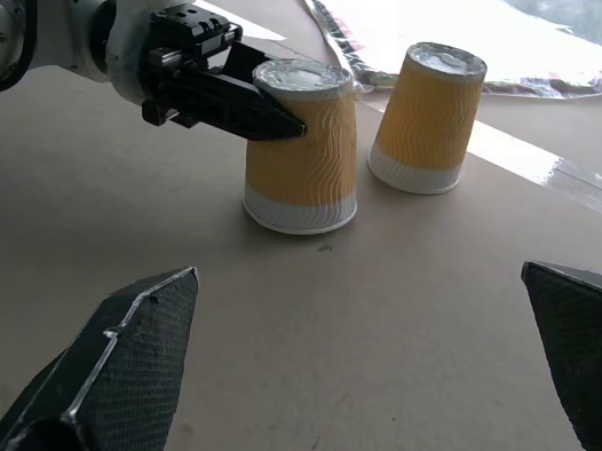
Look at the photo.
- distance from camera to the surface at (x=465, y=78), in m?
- roughly 0.285 m
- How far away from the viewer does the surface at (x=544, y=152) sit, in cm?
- roughly 37.6 cm
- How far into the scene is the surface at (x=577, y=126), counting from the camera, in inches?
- roughly 16.6 in
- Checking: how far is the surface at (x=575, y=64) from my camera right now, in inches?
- roughly 19.9 in
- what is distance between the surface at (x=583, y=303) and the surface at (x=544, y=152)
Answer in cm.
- roughly 34.7 cm
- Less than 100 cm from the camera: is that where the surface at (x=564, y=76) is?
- yes
